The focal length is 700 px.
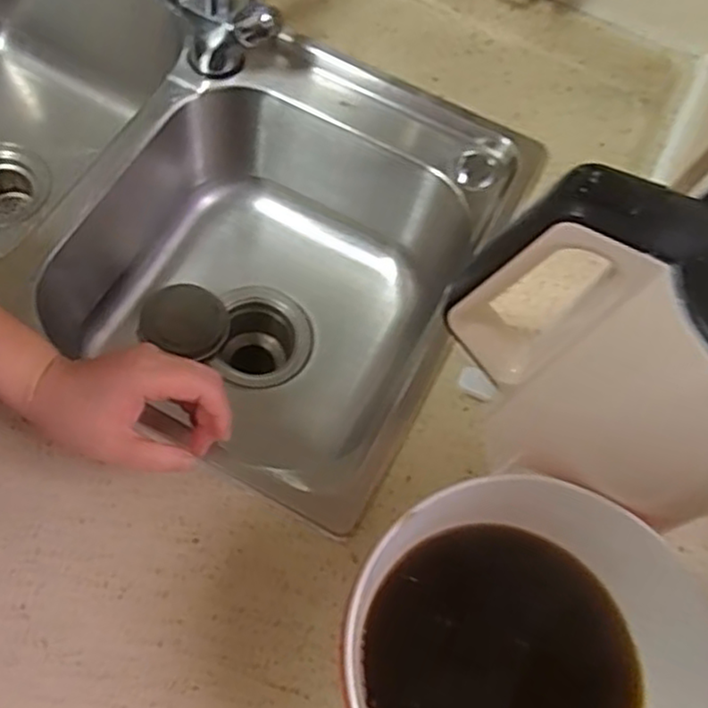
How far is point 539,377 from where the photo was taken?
411mm

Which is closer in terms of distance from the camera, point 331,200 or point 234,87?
point 234,87

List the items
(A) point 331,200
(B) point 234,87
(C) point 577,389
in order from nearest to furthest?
1. (C) point 577,389
2. (B) point 234,87
3. (A) point 331,200

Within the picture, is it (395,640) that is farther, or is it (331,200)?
(331,200)

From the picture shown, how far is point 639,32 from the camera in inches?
26.16

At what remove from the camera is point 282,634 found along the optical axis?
43.0 centimetres

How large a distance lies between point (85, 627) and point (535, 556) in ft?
0.93

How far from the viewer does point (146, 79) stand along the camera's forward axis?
0.77 m

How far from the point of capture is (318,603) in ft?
1.45

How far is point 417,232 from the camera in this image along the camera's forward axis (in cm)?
69.3

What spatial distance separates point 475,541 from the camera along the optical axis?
0.44 meters

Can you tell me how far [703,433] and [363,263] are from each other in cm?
41.3

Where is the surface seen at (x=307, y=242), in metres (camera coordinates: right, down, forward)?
(-0.050, -0.115, 0.729)

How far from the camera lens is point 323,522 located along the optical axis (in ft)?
1.50

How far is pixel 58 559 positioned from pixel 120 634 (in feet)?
0.21

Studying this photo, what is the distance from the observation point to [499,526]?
0.45 m

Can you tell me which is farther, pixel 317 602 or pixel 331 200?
pixel 331 200

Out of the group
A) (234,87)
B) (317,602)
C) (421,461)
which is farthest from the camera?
(234,87)

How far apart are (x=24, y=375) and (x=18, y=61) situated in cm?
56.9

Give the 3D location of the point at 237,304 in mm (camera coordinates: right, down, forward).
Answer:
(-122, -51, 710)

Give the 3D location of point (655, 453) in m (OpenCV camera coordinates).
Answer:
(0.156, 0.053, 0.382)

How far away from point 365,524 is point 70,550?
0.639ft

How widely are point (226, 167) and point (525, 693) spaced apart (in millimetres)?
544
